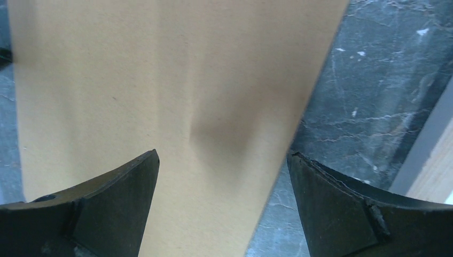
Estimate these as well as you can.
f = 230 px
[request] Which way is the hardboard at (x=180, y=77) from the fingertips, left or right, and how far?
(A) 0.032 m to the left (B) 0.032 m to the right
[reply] A
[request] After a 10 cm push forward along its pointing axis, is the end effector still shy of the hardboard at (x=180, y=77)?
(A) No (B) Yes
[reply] A
